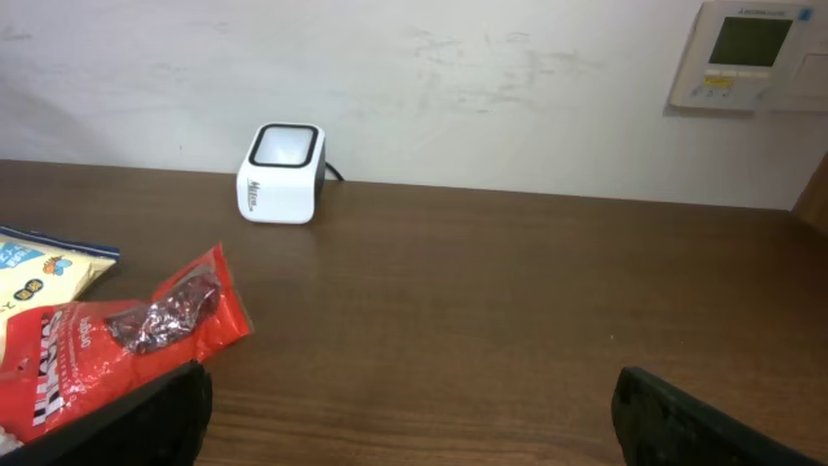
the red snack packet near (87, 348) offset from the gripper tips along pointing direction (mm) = 141
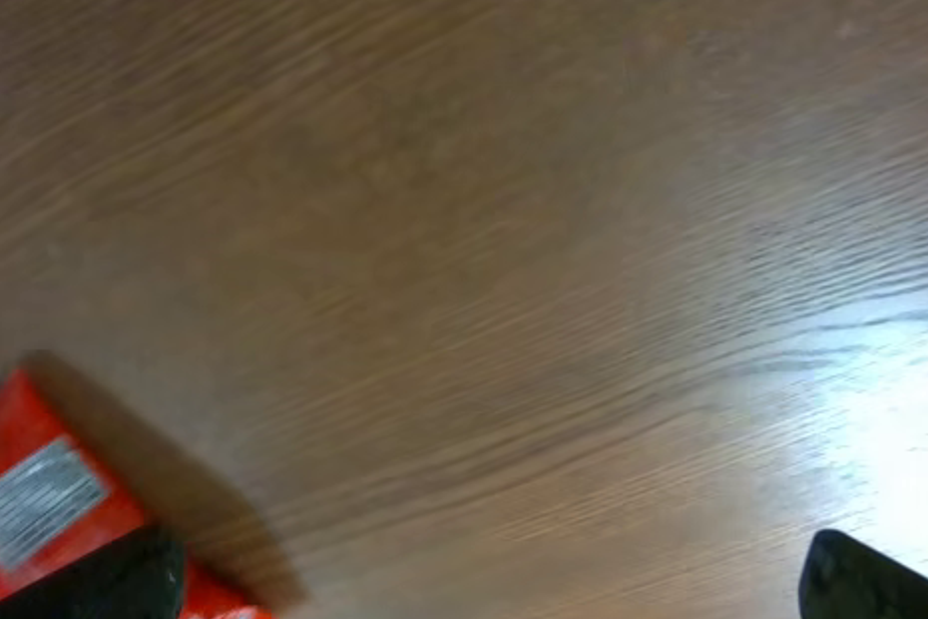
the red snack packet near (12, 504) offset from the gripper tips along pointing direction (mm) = 127
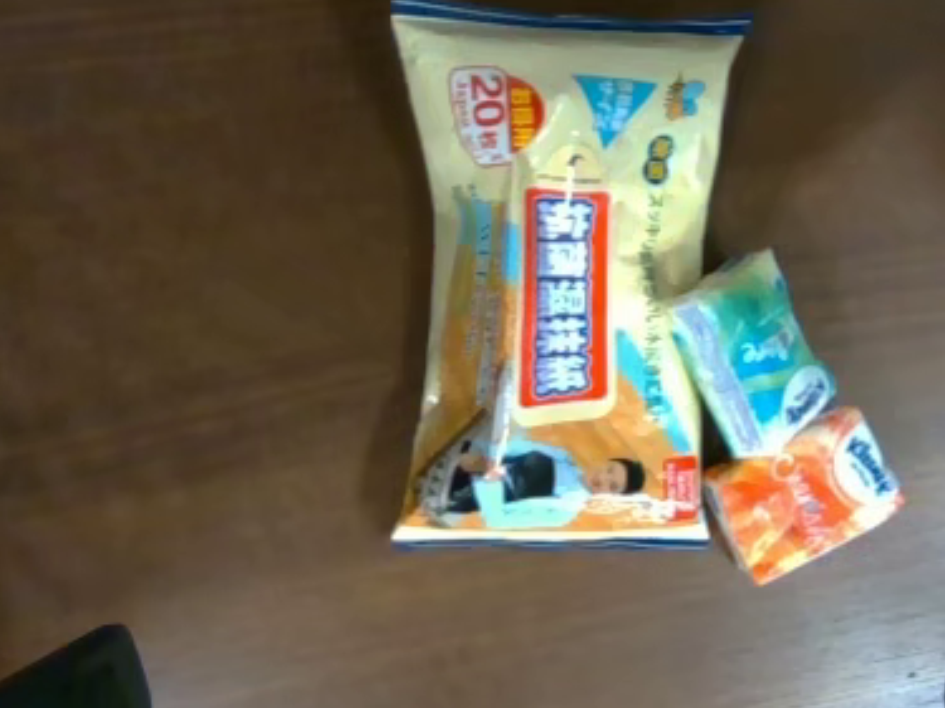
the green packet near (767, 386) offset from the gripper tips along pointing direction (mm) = 221
